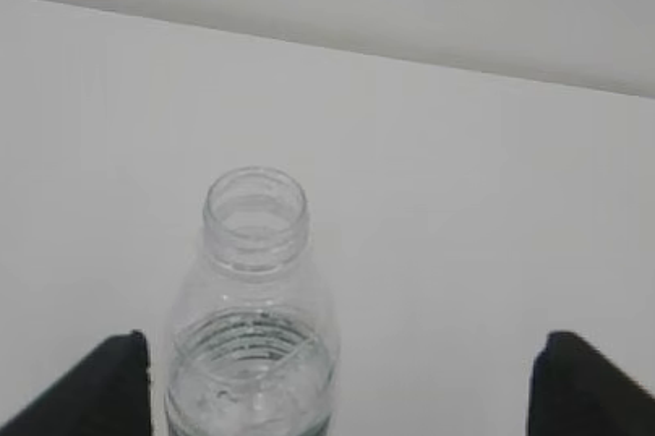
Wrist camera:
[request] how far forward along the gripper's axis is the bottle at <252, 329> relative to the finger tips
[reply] 0.111 metres
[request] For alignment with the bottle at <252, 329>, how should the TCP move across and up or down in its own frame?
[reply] left by 0.025 metres, then down by 0.068 metres
